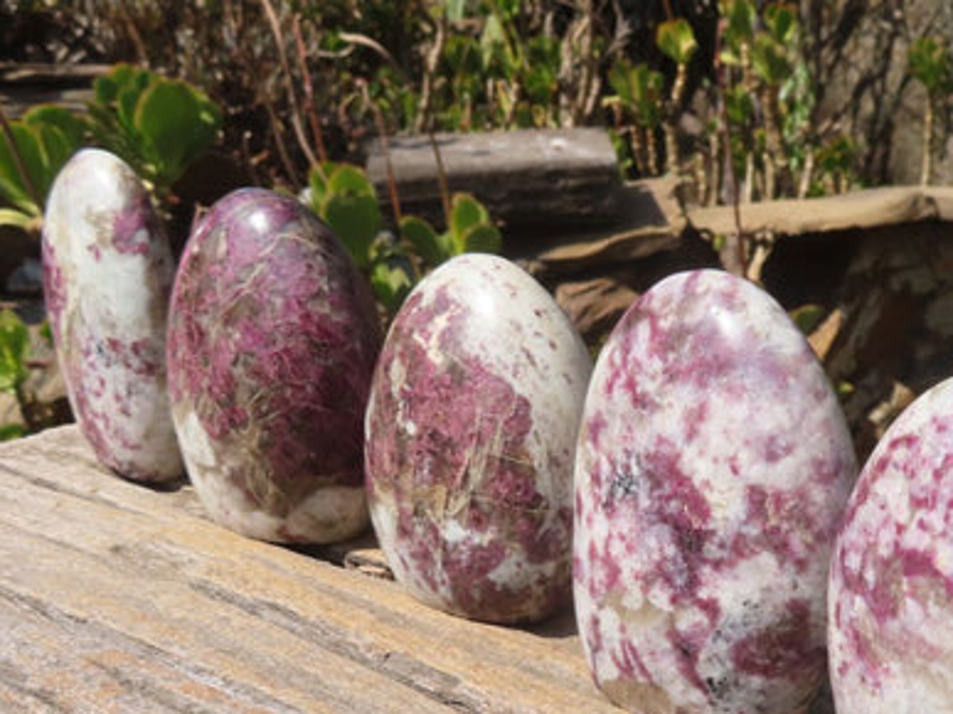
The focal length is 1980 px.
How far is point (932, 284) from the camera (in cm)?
159.2
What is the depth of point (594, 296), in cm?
151.1
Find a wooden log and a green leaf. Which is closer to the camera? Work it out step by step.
Wooden log: pixel (503, 173), depth ~ 149.0 cm
Green leaf: pixel (176, 126), depth ~ 122.6 cm
Comparison: 122.6 < 149.0
Closer to the camera: green leaf
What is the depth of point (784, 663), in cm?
86.8
